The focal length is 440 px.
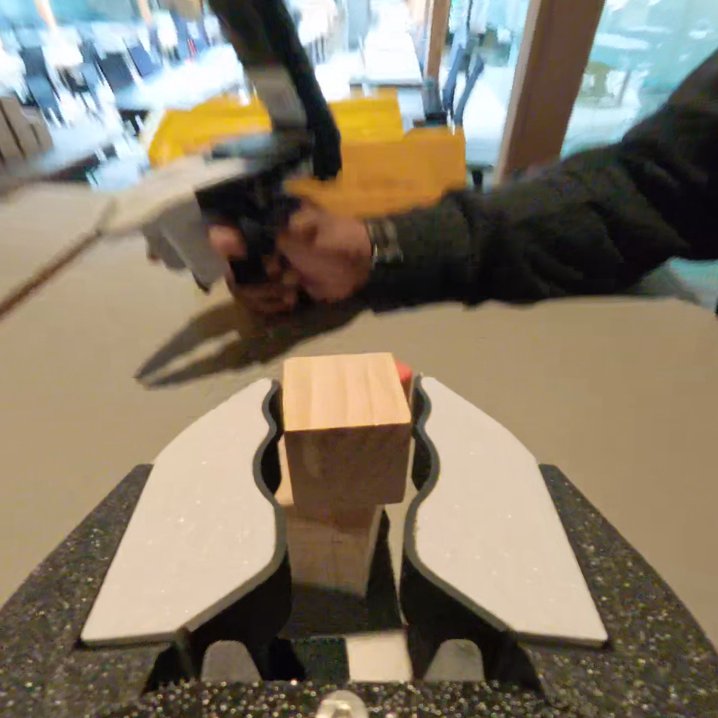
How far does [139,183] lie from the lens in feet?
0.919

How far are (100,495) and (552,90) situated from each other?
1.746 metres

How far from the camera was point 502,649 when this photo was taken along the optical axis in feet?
0.191

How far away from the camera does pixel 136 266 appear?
0.438m

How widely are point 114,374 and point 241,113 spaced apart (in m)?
0.396

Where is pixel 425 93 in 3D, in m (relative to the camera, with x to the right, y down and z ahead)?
(0.585, -2.354, 4.443)

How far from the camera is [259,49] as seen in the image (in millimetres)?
290

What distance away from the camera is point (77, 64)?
17.729ft

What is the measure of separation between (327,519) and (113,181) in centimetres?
421.2

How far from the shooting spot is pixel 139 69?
5.018 m

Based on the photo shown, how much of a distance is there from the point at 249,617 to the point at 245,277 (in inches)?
10.58

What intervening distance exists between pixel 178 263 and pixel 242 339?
68mm

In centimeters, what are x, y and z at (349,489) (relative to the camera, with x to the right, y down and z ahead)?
(-0.3, 4.4, 14.0)

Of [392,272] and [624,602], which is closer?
[624,602]

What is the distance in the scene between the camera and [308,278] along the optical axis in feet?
1.146

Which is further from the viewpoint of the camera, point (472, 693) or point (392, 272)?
point (392, 272)

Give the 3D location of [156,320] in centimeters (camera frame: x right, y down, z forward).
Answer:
(-16.5, -2.8, 35.9)

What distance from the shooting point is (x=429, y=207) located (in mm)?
379

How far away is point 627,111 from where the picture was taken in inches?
156.17

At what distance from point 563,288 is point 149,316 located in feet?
1.141
